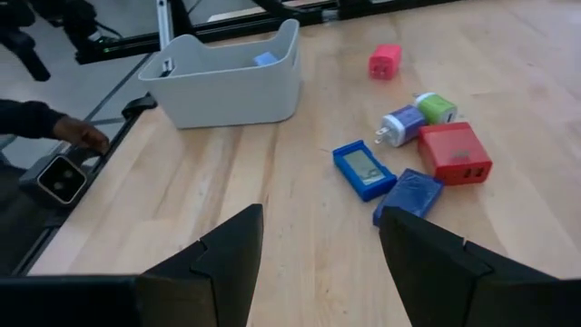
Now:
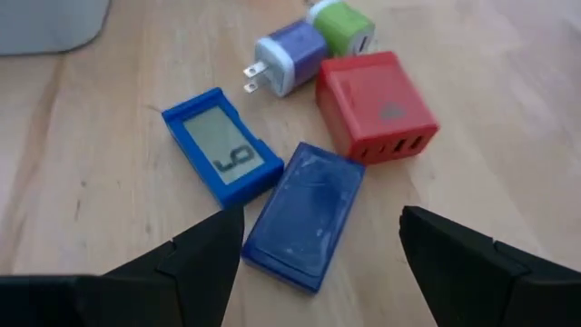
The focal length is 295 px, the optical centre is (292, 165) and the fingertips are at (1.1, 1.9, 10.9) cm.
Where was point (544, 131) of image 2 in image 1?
out of view
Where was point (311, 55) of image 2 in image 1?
[415, 124]
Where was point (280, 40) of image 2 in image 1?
[397, 116]
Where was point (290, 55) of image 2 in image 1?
[402, 124]
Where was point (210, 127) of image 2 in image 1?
[357, 159]
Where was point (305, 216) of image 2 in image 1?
[406, 201]
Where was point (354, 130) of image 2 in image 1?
[437, 162]
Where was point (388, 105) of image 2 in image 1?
[460, 150]
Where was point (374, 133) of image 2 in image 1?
[450, 164]
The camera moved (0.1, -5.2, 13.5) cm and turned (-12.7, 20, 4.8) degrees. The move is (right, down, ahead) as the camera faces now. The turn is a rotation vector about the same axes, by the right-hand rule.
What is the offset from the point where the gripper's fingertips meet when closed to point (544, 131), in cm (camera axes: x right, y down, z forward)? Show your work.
In image 1: out of view, so can't triangulate
Depth by eye ≈ 17.6 cm
Right of the camera ≈ 15.3 cm
Down from the camera ≈ -2.1 cm
From the fingertips = (right, down, depth) - fingertips = (15.3, -2.1, 17.6) - (1.1, 1.9, 10.9) = (14.2, -4.0, 6.7) cm
Would the fingertips close on that exact spot? no
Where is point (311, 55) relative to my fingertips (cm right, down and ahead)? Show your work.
In image 1: (415, 124)
Lens distortion: small
Corrected for the turn = (415, 124) rotated by (12.7, -20, -4.8) degrees = (303, 54)
Shift in x = 303 - 311 = -8 px, too small to triangulate
Depth by eye ≈ 16.7 cm
Right of the camera = (x - centre x) × depth / focal length = (311 - 292) × 16.7 / 295 = 1.1 cm
Down from the camera = (y - centre y) × depth / focal length = (55 - 165) × 16.7 / 295 = -6.2 cm
From the fingertips = (right, down, depth) - fingertips = (1.1, -6.2, 16.7) - (1.1, 1.9, 10.9) = (0.0, -8.1, 5.8) cm
Would the fingertips close on that exact spot? no
